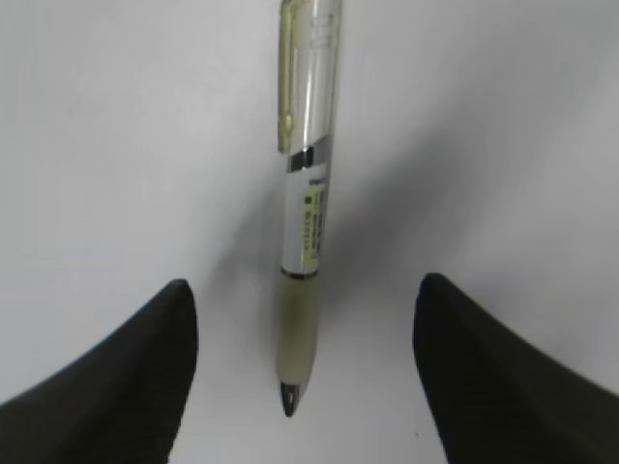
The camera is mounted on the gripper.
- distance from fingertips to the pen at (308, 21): 7.4cm
